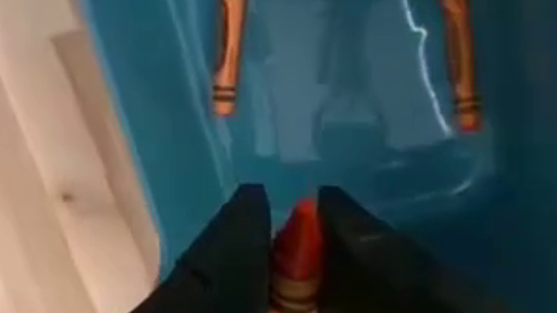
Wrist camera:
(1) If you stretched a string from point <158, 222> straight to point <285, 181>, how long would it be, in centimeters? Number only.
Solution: 6.1
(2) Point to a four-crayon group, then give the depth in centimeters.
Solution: No four-crayon group in this image
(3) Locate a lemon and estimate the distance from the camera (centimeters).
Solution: No lemon in view
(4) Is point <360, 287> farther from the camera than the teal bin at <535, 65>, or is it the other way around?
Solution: teal bin at <535, 65>
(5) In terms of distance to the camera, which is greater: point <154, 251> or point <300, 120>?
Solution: point <154, 251>
